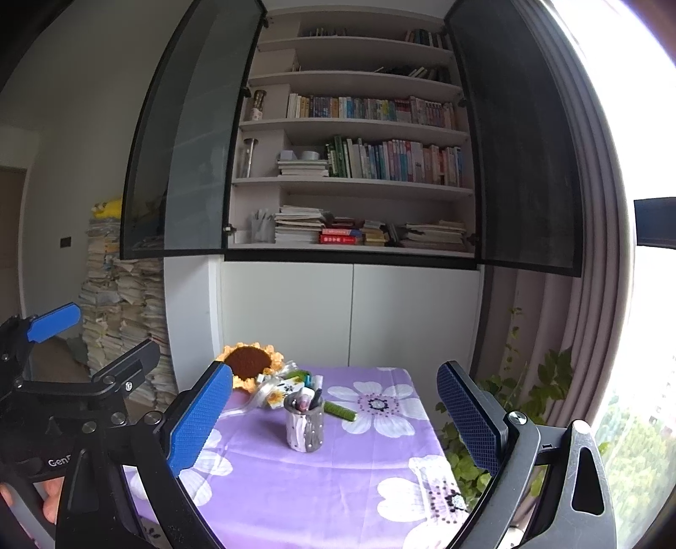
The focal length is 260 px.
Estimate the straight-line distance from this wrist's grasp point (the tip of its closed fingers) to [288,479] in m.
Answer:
0.344

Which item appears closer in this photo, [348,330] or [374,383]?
[374,383]

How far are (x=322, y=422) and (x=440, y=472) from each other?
0.229 meters

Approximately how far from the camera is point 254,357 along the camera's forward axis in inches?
25.08

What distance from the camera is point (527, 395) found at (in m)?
0.603

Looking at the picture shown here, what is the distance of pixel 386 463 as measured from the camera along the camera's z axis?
1.229 ft

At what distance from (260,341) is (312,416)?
652 mm

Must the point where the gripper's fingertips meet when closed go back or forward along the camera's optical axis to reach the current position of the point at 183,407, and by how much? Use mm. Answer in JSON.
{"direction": "back", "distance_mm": 52}

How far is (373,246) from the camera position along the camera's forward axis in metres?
0.947

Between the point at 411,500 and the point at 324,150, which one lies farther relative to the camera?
the point at 324,150

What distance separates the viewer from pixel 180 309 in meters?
0.917

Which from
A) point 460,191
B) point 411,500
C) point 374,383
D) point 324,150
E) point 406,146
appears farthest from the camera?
point 324,150

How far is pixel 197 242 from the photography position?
0.776 meters

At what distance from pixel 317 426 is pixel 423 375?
722mm

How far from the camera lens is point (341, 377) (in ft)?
2.325

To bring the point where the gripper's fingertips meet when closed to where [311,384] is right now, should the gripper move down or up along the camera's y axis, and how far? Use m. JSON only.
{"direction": "down", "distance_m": 0.128}

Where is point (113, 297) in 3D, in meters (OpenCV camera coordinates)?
(-1.194, 0.047, 1.025)

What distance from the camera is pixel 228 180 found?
91.5 cm

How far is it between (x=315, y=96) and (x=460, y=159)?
0.760m

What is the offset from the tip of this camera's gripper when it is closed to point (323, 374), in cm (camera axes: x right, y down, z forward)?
(-3.7, 21.1, 59.3)

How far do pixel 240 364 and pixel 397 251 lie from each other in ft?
2.189

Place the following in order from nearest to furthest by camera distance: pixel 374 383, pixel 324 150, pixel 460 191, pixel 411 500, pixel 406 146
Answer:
pixel 411 500 < pixel 374 383 < pixel 460 191 < pixel 406 146 < pixel 324 150

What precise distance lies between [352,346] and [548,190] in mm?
873

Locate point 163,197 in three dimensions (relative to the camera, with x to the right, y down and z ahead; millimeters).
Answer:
(-478, -255, 577)

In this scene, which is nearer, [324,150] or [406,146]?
[406,146]

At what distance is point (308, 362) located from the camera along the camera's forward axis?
997 millimetres

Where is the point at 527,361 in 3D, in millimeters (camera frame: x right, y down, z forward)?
(632, 240, 664)
